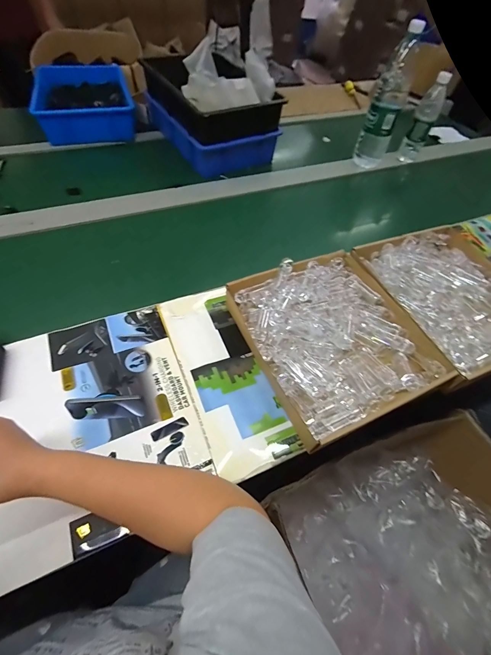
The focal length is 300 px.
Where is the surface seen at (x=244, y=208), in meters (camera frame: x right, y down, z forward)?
(-0.004, -0.331, 0.848)

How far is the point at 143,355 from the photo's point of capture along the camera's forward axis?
1.659 feet

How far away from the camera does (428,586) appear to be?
55.4 cm

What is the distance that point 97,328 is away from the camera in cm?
52.7

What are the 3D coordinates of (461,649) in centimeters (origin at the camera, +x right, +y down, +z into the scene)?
(34.7, 51.7, 48.9)

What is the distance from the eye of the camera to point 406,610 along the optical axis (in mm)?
545

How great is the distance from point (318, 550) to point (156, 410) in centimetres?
48.2

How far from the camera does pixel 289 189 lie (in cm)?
87.6

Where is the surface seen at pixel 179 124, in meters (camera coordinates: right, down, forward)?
(-0.187, -0.577, 0.867)

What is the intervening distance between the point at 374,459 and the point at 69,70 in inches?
60.82

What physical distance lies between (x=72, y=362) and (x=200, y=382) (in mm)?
208

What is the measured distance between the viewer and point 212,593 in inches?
9.06

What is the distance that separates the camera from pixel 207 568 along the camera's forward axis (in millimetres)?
257

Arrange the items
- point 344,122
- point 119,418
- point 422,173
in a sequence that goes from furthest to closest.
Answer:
1. point 344,122
2. point 422,173
3. point 119,418

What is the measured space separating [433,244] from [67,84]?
1.288m

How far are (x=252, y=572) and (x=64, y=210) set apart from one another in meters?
0.795

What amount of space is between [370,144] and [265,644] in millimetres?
1073

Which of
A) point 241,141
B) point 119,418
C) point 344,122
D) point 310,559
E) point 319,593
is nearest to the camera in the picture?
point 119,418

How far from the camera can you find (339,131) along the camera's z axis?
1.211 m

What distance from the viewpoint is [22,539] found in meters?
0.353

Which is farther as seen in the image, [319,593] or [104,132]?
[104,132]

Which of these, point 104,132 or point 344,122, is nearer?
point 104,132

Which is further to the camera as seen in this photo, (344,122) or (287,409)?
(344,122)
